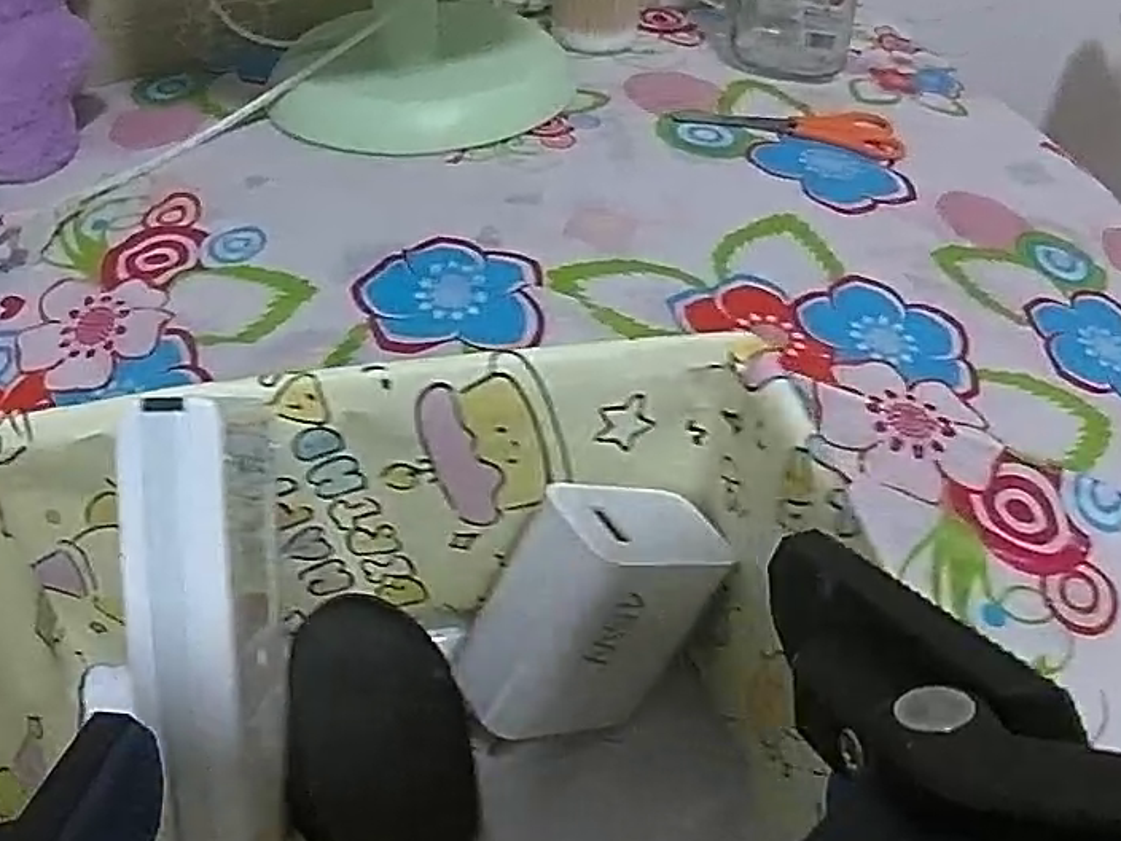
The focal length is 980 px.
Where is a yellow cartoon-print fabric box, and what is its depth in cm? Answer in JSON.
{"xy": [685, 370], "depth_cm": 21.7}
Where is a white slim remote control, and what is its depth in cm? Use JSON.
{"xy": [188, 625], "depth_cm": 16.5}
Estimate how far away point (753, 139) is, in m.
0.485
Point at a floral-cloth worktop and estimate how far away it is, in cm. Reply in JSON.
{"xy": [478, 244], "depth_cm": 41.4}
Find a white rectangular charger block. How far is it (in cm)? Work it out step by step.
Position in the image: (602, 625)
Endpoints: (515, 743), (662, 491)
Span in pixels = sqrt((662 - 515)**2 + (743 - 491)**2) = 292 px
Physical span ~ 6.9 cm
Distance = focal length * physical span / span in pixels = 980 * 6.9 / 292 = 23.2 cm
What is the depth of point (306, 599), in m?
0.242
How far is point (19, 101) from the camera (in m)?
0.444
